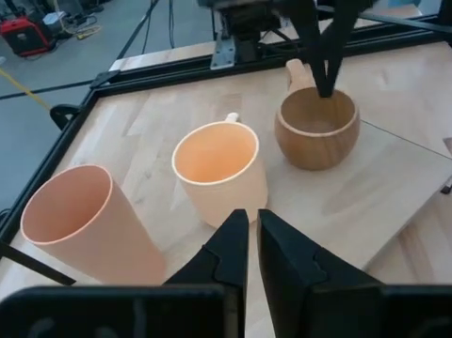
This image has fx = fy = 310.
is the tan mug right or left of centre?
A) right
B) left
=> A) right
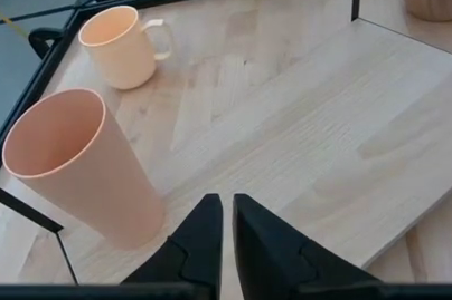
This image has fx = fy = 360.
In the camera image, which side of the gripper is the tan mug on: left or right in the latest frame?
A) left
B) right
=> A) left
